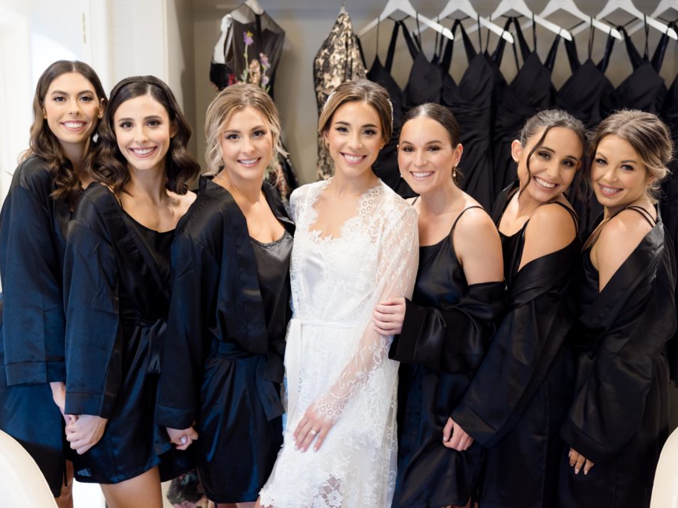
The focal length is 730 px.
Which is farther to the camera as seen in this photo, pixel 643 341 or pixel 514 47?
pixel 514 47

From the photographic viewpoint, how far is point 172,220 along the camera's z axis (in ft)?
6.83

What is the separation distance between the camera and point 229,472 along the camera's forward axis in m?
2.02

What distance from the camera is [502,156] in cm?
303

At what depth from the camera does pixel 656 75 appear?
9.63 ft

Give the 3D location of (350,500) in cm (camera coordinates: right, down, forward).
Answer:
(3, 63, 188)

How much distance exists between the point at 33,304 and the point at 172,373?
0.42 metres

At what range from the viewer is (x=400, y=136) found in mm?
1988

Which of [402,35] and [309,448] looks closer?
[309,448]

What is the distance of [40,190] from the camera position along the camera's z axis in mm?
1997

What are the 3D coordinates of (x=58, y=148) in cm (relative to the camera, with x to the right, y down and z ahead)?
(-80, -30, 208)

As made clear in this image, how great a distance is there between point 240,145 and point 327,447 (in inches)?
32.8

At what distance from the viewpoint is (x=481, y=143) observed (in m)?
2.98

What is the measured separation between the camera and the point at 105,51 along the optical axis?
2.81 meters

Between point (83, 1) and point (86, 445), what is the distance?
171 centimetres

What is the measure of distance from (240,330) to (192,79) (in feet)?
5.69

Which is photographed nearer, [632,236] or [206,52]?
[632,236]

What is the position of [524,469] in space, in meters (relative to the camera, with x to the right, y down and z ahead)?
(0.51, 0.59, 2.00)

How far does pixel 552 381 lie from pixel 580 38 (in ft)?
6.29

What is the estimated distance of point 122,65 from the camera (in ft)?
9.45

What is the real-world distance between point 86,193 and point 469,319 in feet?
3.53
